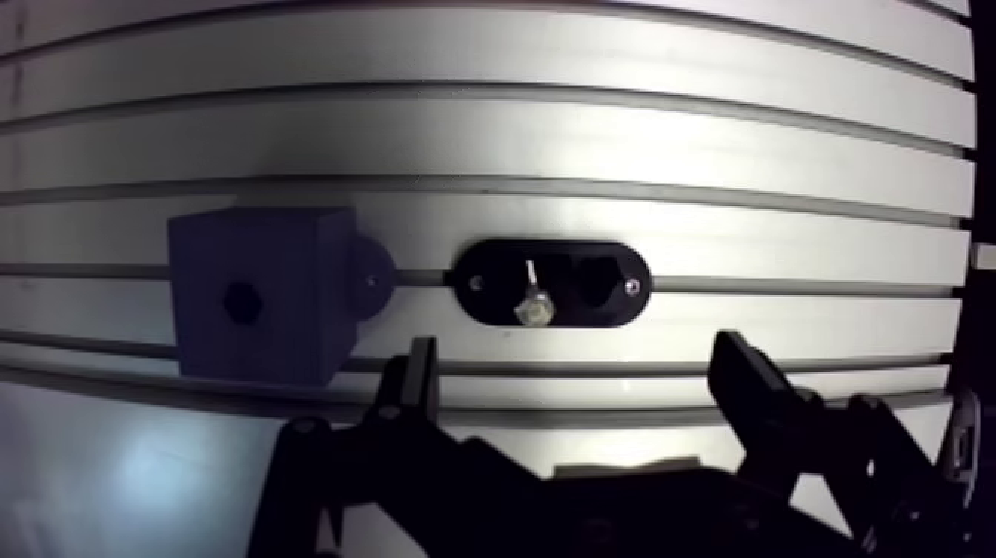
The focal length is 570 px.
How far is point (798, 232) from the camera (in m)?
0.295
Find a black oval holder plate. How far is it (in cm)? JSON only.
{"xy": [586, 270], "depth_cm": 27.9}
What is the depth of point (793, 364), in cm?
31.7
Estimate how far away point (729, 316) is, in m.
0.305
